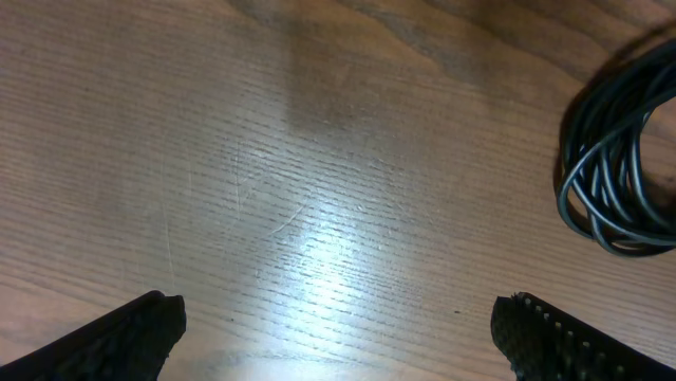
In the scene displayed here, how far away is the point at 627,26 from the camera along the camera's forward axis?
142mm

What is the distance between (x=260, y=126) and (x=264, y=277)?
3.42 inches

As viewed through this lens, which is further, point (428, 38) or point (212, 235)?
point (212, 235)

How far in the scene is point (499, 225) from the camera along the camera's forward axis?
0.589 ft

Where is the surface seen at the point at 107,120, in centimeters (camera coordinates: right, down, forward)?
(-11.2, -3.4, 16.3)

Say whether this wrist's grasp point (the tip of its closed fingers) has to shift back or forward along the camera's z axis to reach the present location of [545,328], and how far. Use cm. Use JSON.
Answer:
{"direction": "back", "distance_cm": 1.7}

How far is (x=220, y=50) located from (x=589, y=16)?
157 millimetres

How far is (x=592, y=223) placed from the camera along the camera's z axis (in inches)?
6.42

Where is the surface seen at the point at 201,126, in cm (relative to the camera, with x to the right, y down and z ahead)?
(-6.7, -3.1, 16.3)

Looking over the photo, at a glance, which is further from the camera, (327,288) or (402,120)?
(327,288)

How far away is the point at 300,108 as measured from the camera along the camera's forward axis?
159 millimetres

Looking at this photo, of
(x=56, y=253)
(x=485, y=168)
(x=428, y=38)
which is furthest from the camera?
(x=56, y=253)

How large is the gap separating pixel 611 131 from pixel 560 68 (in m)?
0.034

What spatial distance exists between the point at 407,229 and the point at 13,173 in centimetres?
20.6

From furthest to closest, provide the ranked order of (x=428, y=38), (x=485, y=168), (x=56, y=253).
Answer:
(x=56, y=253), (x=485, y=168), (x=428, y=38)

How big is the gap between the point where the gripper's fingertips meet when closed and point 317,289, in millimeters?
107

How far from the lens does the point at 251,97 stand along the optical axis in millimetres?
157

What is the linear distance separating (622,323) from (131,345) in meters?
0.253

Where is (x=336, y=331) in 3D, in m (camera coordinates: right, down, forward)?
(-0.003, 0.086, 0.210)

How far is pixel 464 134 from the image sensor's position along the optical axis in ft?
0.530

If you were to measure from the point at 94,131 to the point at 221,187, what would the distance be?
66mm

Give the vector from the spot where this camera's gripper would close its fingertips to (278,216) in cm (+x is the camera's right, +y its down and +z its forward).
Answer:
(-3.2, -2.0, 8.5)

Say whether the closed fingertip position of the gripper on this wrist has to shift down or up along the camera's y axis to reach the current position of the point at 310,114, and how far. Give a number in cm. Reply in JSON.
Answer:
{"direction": "up", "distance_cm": 6.9}

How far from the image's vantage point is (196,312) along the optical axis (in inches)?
8.16

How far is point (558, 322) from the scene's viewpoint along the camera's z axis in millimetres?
75

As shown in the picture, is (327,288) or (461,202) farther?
(327,288)

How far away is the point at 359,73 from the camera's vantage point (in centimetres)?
15.2
